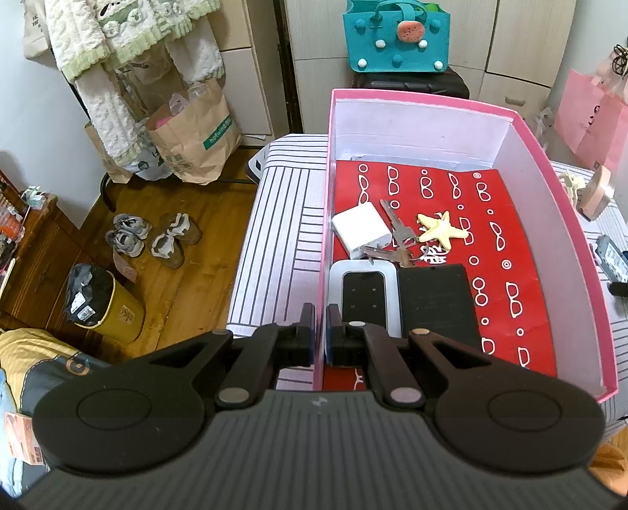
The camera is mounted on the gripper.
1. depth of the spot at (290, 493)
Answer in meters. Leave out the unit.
0.034
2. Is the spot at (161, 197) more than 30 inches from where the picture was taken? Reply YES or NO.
YES
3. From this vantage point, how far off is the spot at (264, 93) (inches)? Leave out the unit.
43.9
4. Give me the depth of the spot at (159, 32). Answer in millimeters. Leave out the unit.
570
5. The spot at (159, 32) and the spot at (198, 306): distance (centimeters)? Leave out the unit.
90.2
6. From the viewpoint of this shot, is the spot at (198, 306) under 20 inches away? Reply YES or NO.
NO
